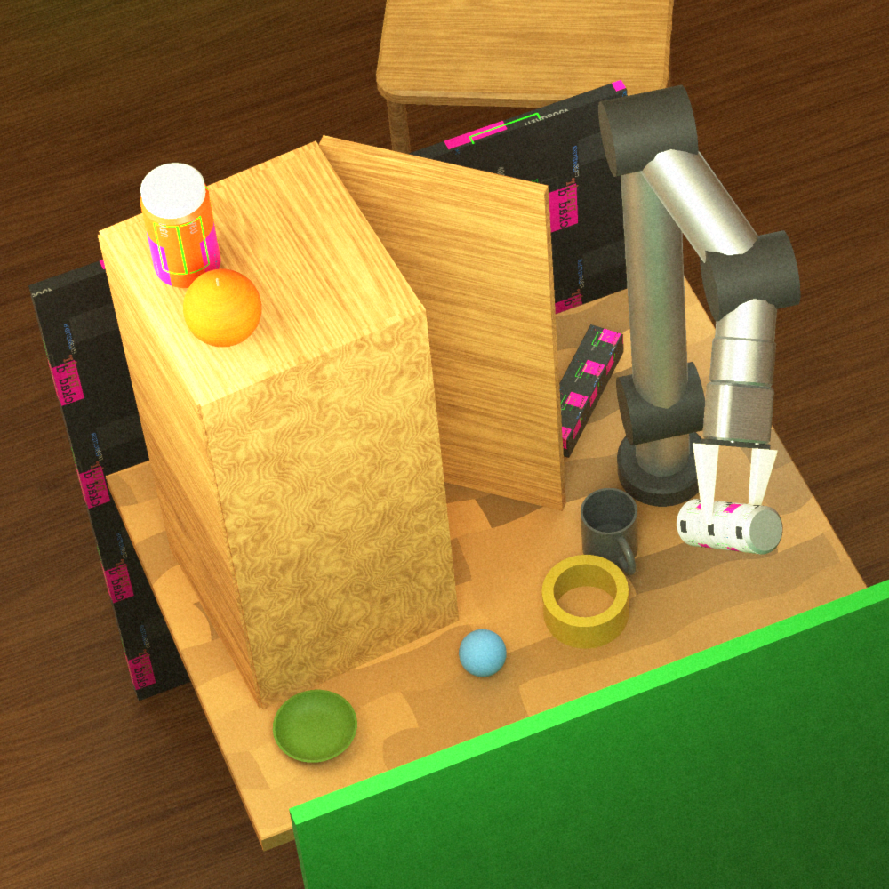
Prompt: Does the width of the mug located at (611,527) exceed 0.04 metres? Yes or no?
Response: Yes

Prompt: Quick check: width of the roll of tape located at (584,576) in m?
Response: Approximately 0.10 metres.

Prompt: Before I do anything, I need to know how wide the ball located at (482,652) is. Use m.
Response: I'd say 0.06 metres.

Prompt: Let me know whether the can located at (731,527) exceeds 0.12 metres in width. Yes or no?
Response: No

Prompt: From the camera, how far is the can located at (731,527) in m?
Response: Around 3.60 metres.

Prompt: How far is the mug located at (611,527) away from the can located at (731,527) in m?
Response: Around 0.44 metres, point to point.

